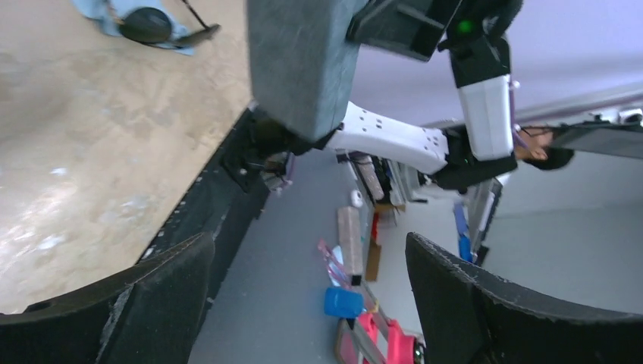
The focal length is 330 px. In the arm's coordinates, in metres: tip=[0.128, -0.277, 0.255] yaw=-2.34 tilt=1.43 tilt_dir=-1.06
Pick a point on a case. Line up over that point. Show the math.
Case: pixel (300, 61)
Going straight down, the gripper lands at: (26, 271)
Gap right in the picture ~ -0.006 m (measured parallel to the ground, though from here the point appears right of the landing spot)
Gap up in the picture ~ 0.103 m
Picture right, in the arm's axes = (cos(yaw), sin(yaw)) = (cos(-2.34), sin(-2.34)) = (-0.696, -0.718)
Picture up, in the arm's axes = (-sin(yaw), cos(yaw)) = (0.718, -0.696)
Move = gap right * picture right + gap up * picture up = -0.006 * (-0.696, -0.718) + 0.103 * (0.718, -0.696) = (0.078, -0.067) m
Goal = tip + move = (0.128, -0.277) + (0.078, -0.067) = (0.206, -0.344) m
Length of the move = sqrt(0.078**2 + (-0.067)**2) = 0.103 m
Lined up before moving (within 0.02 m)? 0.103 >= 0.02, so no
